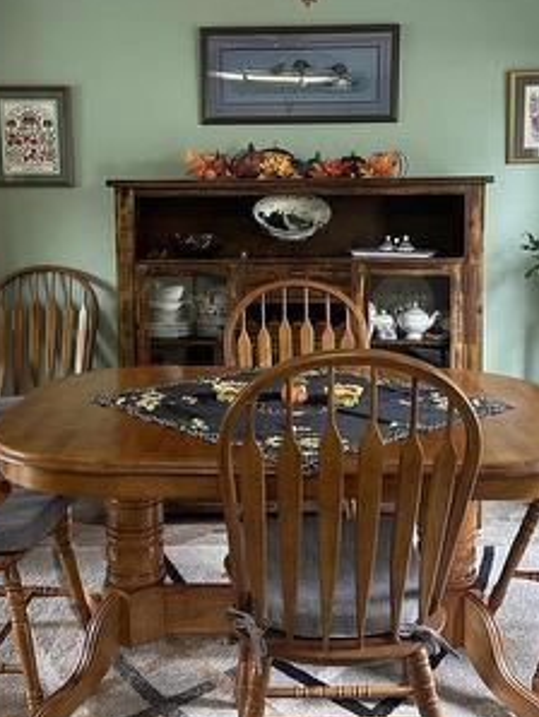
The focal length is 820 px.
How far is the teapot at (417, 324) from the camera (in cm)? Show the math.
Opposite edges: (396, 318), (437, 318)
True size ≈ 17.2 cm
Apparent size = 437 − 396 = 41 px
Depth = focal length × true size ÷ apparent size = 820 × 17.2 ÷ 41 = 344.0 cm
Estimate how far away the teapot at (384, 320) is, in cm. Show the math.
Opposite edges: (375, 304), (375, 338)
True size ≈ 14.2 cm
Apparent size = 338 − 304 = 34 px
Depth = focal length × true size ÷ apparent size = 820 × 14.2 ÷ 34 = 342.5 cm
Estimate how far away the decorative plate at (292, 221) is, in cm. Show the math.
Opposite edges: (252, 215), (332, 215)
True size ≈ 33.0 cm
Apparent size = 332 − 252 = 80 px
Depth = focal length × true size ÷ apparent size = 820 × 33.0 ÷ 80 = 338.2 cm
